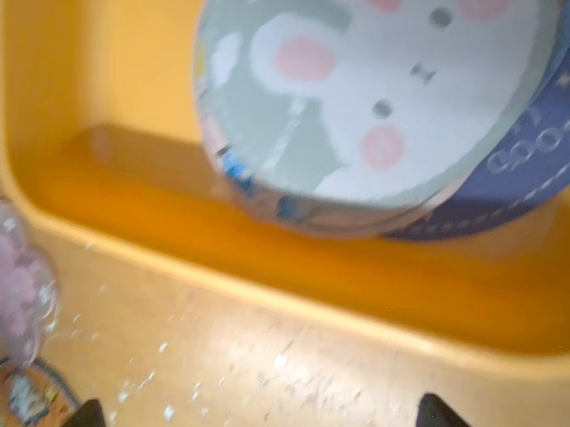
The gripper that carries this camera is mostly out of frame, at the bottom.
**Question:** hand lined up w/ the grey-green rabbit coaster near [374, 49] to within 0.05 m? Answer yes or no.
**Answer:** no

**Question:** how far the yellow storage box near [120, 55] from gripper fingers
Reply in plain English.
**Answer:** Looks like 0.265 m.

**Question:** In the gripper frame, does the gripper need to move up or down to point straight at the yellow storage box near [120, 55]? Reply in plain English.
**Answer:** For pointing at the yellow storage box near [120, 55], the required vertical shift in the end effector's frame is up.

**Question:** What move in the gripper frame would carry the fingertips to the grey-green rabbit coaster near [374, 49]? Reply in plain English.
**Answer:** Go 0.064 m to the right, 0.073 m up and 0.141 m forward.

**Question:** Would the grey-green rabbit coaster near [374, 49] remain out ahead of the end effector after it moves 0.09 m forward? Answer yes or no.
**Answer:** yes

